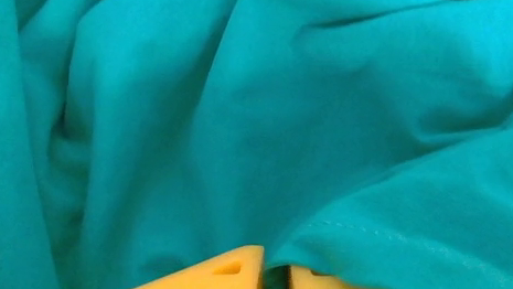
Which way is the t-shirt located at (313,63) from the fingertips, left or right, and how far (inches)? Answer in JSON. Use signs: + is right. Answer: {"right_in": 0.5}
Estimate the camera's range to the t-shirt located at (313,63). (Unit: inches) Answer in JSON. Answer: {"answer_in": 6.0}
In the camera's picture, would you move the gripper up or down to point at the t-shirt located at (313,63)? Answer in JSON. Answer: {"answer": "up"}
